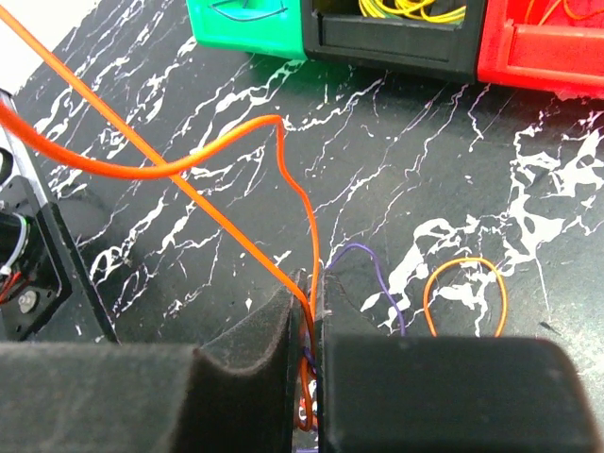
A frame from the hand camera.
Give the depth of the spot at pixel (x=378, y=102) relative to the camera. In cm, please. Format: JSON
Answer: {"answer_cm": 27.4}
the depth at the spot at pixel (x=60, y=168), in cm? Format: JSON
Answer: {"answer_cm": 44.4}
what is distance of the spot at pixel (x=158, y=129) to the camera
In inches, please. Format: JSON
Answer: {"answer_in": 15.2}
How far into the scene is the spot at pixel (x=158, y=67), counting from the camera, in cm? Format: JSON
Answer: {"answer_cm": 42.5}
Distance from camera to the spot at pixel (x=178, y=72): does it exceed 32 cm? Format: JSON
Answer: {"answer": true}
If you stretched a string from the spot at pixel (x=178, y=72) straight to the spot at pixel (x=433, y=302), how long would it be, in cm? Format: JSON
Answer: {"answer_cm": 32.9}
